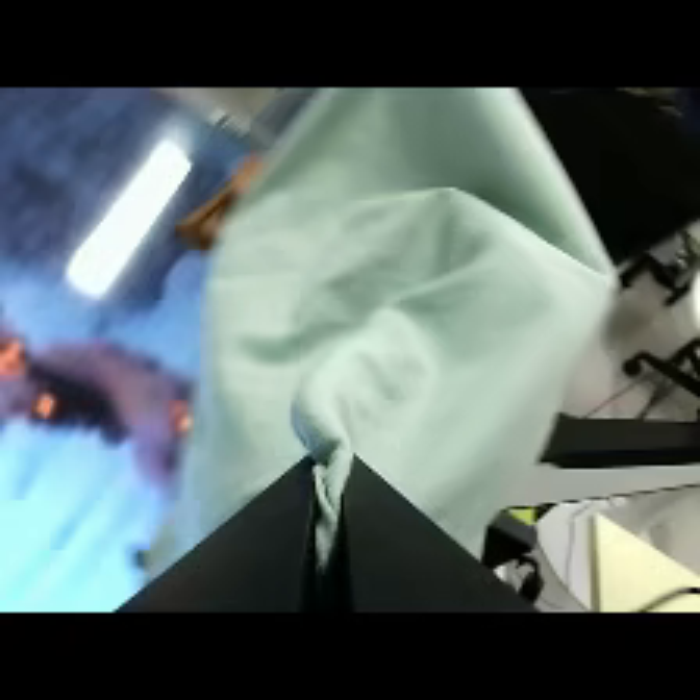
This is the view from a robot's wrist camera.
[request] Looking at this photo, would you say point (48, 389) is nearer to the camera than point (176, 295)?
[reply] Yes.
[request] Using depth, how far is point (157, 201) from point (60, 489)? A rough figure will do. Write numbers in words.
[reply] Forty-two centimetres.
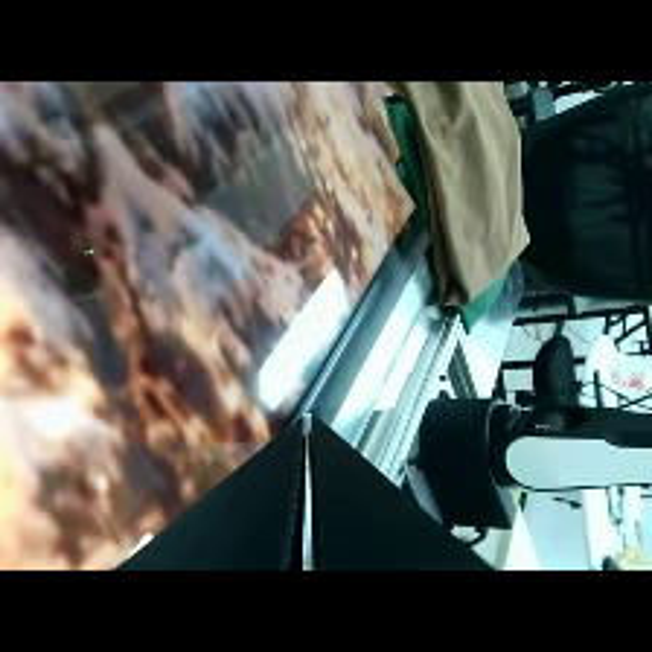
[request] Looking at this photo, would you say point (324, 312) is nearer to the camera than point (21, 161)?
[reply] No.
[request] Using depth, how far is point (324, 312) from point (382, 522)? A rough figure will do. Write numbers in words.
[reply] Fifty centimetres.
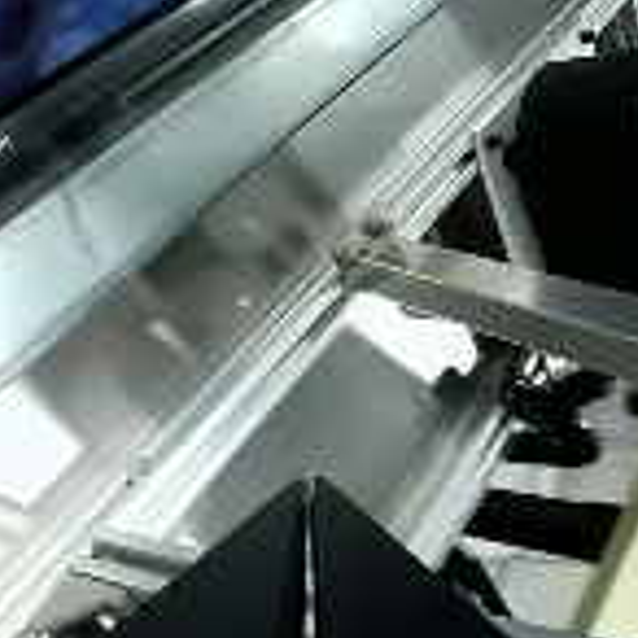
[request] Using depth, how far is point (102, 430) from point (10, 347)? A rough figure will do. Write numbers in words.
[reply] Five centimetres.
